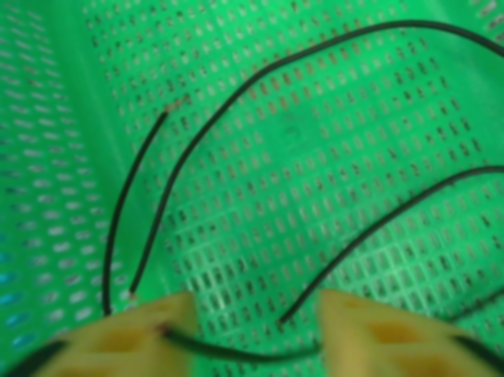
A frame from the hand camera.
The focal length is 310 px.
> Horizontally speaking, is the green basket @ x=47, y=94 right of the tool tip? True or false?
False
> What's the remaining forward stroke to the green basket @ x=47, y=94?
That'd be 87 millimetres.
